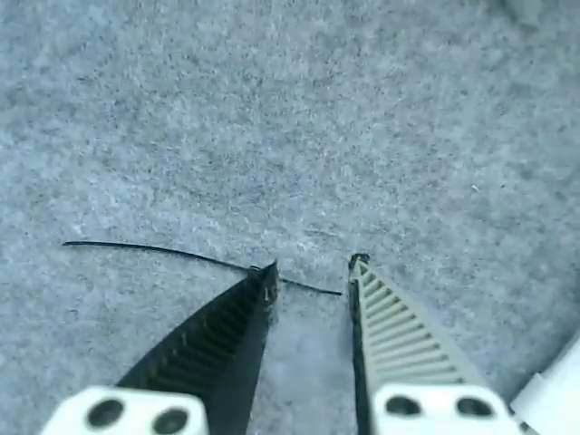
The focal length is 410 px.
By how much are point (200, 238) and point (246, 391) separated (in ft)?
0.224

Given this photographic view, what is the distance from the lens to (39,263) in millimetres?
165

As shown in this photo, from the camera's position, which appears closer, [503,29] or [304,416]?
[503,29]

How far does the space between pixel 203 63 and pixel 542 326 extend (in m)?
0.160

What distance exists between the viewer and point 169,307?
0.539 ft

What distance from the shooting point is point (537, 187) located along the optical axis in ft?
0.487

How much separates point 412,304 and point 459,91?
0.270 ft

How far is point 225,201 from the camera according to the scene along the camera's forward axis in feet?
0.514

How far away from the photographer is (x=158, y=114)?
6.05 inches

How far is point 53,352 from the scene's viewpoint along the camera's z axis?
0.560ft

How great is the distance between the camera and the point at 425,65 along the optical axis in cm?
14.5

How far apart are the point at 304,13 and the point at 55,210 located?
0.396 feet

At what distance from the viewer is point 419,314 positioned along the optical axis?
0.102 metres

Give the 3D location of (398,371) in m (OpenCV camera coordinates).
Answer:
(0.023, 0.032, 0.086)

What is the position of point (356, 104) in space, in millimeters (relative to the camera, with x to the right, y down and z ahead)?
(24, -41, 149)

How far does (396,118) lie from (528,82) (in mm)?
47

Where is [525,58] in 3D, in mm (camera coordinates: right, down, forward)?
(82, -55, 143)

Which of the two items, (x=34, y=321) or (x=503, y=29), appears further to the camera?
(x=34, y=321)

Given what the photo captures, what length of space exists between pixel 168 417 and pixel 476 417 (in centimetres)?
5.4

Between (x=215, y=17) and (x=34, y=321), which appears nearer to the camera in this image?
(x=215, y=17)

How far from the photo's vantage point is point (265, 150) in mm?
153
